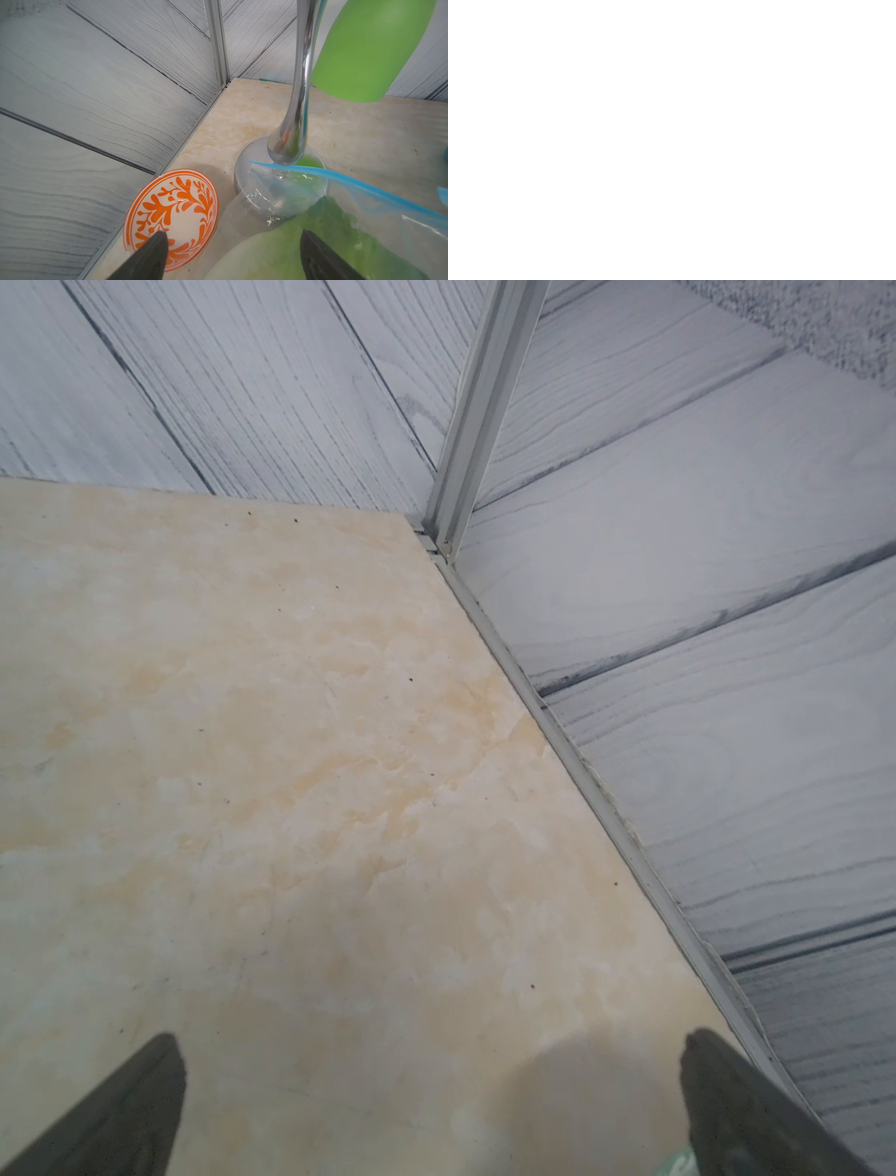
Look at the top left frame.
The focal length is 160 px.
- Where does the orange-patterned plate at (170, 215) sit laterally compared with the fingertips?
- 8.4 cm left to line up with the orange-patterned plate at (170, 215).
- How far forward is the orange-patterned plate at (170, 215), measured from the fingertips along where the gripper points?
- That'd be 9.5 cm.
